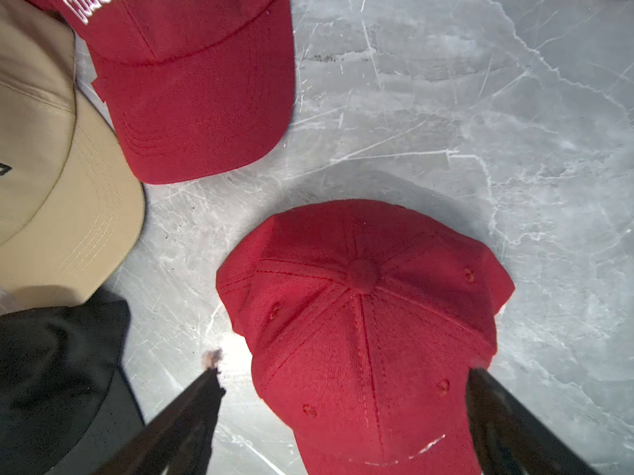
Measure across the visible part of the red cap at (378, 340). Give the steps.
Physical size: about 14.7 cm
Edge pixels: (246, 340), (495, 340)
Size in the image = 495 - 246 = 249 px
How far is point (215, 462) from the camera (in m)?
0.26
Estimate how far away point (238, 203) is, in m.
0.24
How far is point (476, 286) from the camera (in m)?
0.16
